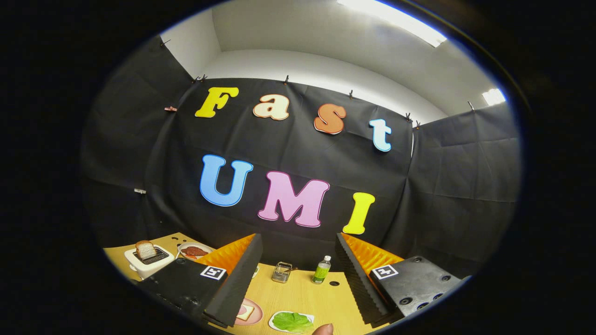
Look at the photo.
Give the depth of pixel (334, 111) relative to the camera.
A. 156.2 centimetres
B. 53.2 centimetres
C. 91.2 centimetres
C.
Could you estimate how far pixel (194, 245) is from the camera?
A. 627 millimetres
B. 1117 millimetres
A.
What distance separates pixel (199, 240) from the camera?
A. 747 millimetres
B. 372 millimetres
A.
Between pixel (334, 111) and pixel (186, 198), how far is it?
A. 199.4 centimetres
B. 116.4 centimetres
B.
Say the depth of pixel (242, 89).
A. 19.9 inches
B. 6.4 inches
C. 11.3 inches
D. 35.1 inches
D.
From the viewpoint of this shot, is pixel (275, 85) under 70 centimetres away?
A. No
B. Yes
A.
